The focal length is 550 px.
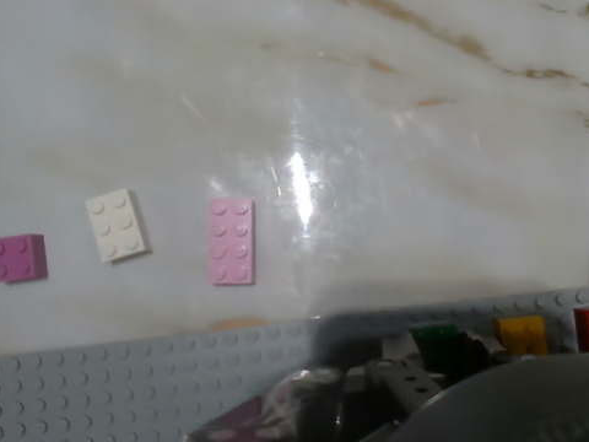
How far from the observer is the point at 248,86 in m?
0.222

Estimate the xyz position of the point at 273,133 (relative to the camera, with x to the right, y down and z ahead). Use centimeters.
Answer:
(-0.8, -3.5, 22.0)

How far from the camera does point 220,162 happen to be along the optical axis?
0.722ft

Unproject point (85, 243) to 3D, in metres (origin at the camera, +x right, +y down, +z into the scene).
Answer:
(-0.079, 0.009, 0.220)

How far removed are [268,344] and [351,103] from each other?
0.099 meters

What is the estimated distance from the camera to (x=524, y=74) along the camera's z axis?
218mm

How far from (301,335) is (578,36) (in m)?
0.163

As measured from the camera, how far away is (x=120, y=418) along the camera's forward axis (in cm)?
21.2

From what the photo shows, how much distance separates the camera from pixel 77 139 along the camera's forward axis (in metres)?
0.223

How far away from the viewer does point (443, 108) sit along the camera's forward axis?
0.218 m

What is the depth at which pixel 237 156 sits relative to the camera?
220mm

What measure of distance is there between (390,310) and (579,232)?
0.266ft

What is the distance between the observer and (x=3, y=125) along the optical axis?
22.4 cm

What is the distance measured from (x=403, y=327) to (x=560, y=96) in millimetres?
112

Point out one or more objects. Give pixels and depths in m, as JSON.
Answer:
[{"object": "marble desk", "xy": [453, 160], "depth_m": 0.217}, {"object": "green brick", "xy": [436, 340], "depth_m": 0.184}, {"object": "grey baseplate", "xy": [97, 387], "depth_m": 0.214}]
